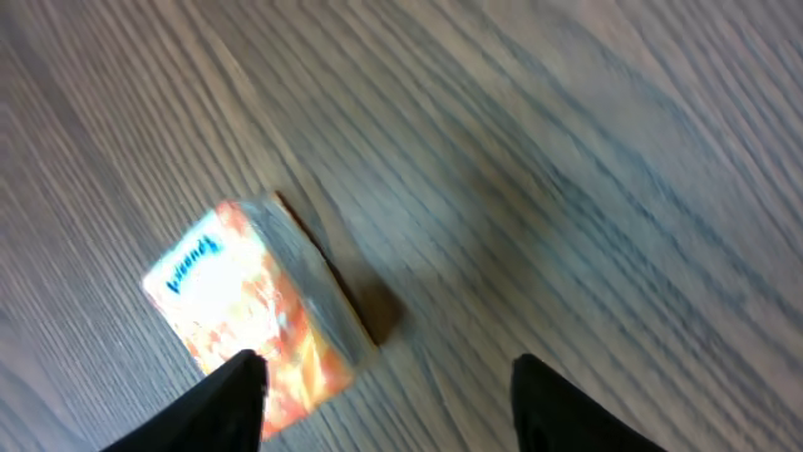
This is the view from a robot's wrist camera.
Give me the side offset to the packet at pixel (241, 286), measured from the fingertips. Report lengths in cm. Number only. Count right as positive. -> -5.1
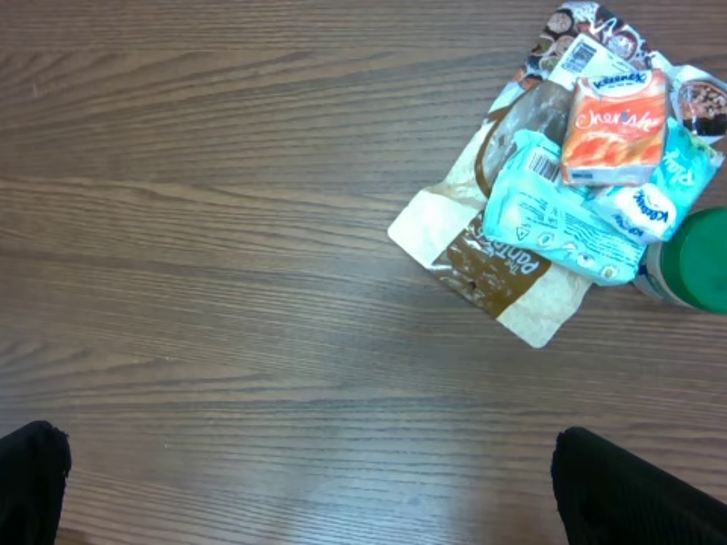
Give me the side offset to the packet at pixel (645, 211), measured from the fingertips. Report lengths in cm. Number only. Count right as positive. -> 20.6
